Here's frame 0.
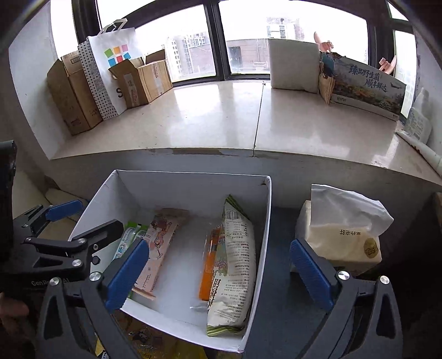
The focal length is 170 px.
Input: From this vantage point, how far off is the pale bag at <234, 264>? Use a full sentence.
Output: The pale bag at <234, 264> has a depth from the camera of 20.0cm.
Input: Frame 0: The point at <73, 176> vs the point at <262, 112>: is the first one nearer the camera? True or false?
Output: False.
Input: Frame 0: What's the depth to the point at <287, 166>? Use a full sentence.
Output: The distance from the camera to the point at <287, 166> is 24.5cm.
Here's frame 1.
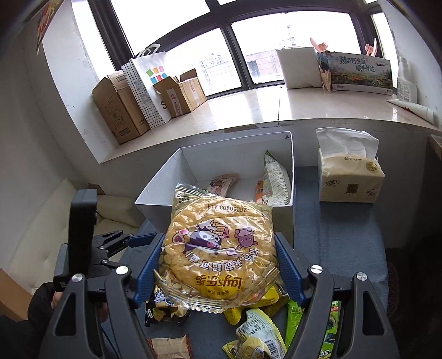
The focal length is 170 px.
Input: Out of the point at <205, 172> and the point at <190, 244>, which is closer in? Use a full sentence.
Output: Weighing the point at <205, 172> against the point at <190, 244> for camera distance, the nearer is the point at <190, 244>.
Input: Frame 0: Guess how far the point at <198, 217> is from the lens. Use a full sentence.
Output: Measured from the camera, the point at <198, 217> is 32.3cm away.
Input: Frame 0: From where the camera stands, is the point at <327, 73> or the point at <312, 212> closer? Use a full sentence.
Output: Looking at the point at <327, 73> and the point at <312, 212>, what sits nearer the lens is the point at <312, 212>.
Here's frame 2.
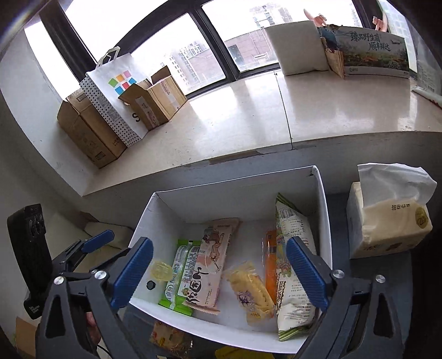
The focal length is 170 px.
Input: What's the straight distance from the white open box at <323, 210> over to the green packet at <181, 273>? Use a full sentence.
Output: As the crow flies, the white open box at <323, 210> to the green packet at <181, 273> is 26.4cm.
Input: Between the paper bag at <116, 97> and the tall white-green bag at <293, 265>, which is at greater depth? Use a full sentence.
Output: Between the tall white-green bag at <293, 265> and the paper bag at <116, 97>, the one that lies farther from the camera is the paper bag.
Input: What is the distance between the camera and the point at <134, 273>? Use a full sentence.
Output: The estimated depth of the point at <134, 273> from the camera is 7.8cm.
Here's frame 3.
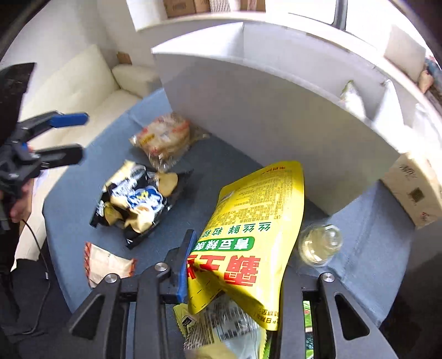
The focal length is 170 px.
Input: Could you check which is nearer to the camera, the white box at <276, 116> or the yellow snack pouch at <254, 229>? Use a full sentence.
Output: Out of the white box at <276, 116> and the yellow snack pouch at <254, 229>, closest to the camera is the yellow snack pouch.
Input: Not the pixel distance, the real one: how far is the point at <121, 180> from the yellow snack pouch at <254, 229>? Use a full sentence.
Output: The straight-line distance between the point at <121, 180> and the yellow snack pouch at <254, 229> is 16.5cm.
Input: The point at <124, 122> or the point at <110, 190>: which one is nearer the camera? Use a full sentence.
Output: Looking at the point at <124, 122> and the point at <110, 190>, the camera sits closer to the point at <110, 190>.
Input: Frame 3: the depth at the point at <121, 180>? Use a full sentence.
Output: Measured from the camera, the point at <121, 180> is 17.8cm away.
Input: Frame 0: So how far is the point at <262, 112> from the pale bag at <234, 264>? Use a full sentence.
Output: Between the point at <262, 112> and the pale bag at <234, 264>, the distance is 31.1cm.
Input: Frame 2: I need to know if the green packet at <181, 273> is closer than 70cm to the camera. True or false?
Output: True.
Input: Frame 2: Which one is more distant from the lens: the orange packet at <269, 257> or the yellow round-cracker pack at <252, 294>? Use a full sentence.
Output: Measured from the camera, the farther of the orange packet at <269, 257> and the yellow round-cracker pack at <252, 294> is the orange packet.
